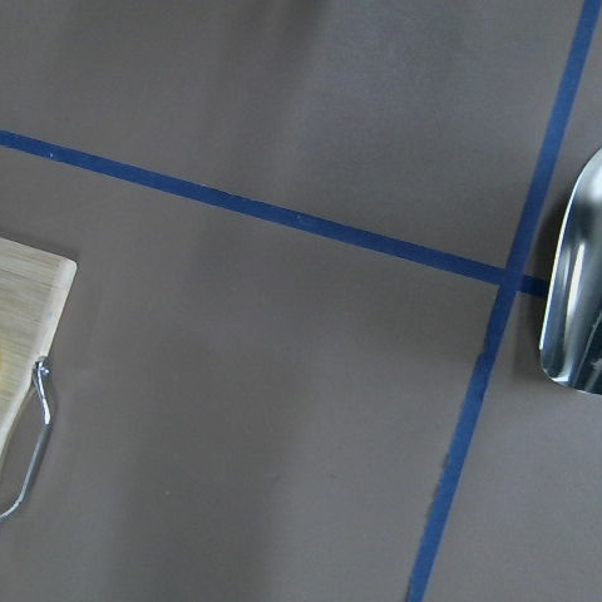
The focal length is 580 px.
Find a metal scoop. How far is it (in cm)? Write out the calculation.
Position in the image: (581, 345)
Endpoints: (581, 171), (581, 390)
Span in the image = 390 - 171 = 219 px
True span ~ 12.3 cm
Depth = focal length * true span / span in the image = 580 * 12.3 / 219 = 32.6 cm
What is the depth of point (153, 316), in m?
0.356
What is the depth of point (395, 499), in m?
0.333
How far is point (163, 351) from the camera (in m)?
0.354
